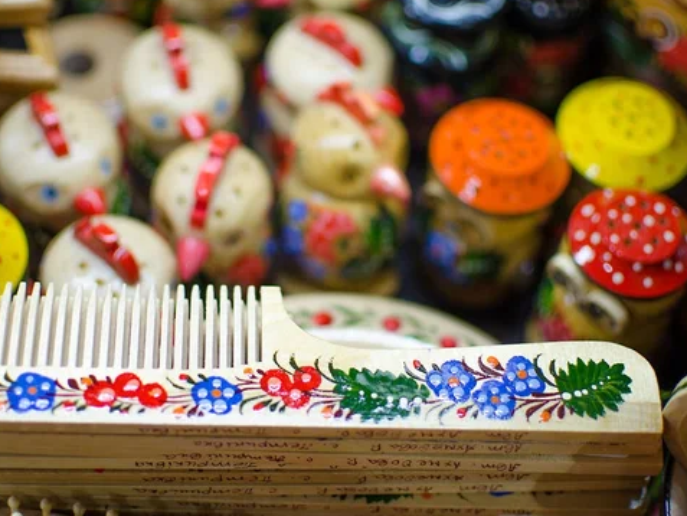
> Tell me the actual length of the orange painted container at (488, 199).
7.2 cm or so.
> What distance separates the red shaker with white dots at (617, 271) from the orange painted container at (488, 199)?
Around 6.2 cm.
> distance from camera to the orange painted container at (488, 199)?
I'd say 56.9 cm.
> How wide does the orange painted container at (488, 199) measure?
I'd put it at 4.5 cm.
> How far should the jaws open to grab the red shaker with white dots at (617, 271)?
That'd be about 4.4 cm.
